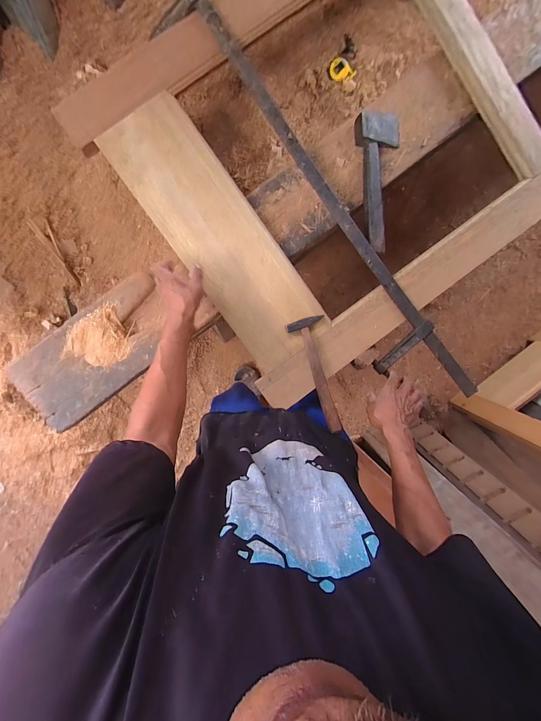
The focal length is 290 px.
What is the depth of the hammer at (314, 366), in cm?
66.7
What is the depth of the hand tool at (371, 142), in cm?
68.6
